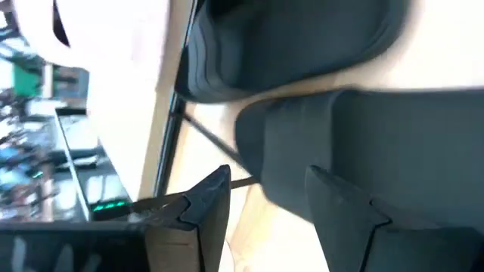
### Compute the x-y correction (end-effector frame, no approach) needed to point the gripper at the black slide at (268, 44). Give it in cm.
1.3 cm right / 6.1 cm up.

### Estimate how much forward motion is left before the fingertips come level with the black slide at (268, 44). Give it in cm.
16.0 cm.

